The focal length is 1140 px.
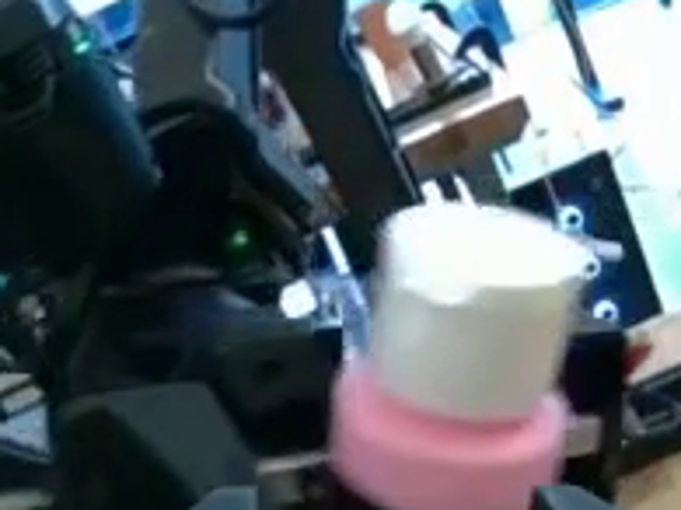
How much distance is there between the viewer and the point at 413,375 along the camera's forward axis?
0.153 m

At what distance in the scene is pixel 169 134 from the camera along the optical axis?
339mm

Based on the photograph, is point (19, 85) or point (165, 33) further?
point (165, 33)

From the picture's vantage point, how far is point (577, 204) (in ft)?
8.031

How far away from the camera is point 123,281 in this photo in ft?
0.986

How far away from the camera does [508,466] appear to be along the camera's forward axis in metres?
0.155

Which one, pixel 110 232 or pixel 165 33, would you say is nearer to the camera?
pixel 110 232

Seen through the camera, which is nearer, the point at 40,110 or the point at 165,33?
the point at 40,110

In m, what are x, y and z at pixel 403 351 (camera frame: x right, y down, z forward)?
(0.008, 0.013, 0.153)

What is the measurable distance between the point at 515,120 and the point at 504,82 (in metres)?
0.110

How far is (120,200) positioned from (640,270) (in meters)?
2.280

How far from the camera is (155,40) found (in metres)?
0.433

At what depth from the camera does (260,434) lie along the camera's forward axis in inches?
9.65

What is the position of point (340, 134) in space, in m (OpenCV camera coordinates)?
(-0.001, -0.066, 0.637)

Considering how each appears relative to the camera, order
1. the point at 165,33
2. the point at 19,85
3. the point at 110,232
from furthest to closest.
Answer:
the point at 165,33 > the point at 110,232 > the point at 19,85

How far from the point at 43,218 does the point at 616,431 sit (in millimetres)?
154

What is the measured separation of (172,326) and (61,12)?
90 mm

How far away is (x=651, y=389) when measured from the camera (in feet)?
2.527

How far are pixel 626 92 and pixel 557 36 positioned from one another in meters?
0.472

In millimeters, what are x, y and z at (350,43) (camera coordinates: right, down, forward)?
(5, -114, 634)

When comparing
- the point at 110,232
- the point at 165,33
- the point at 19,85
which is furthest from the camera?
the point at 165,33

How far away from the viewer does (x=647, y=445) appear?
724 mm

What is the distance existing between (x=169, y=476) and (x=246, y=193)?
0.541ft
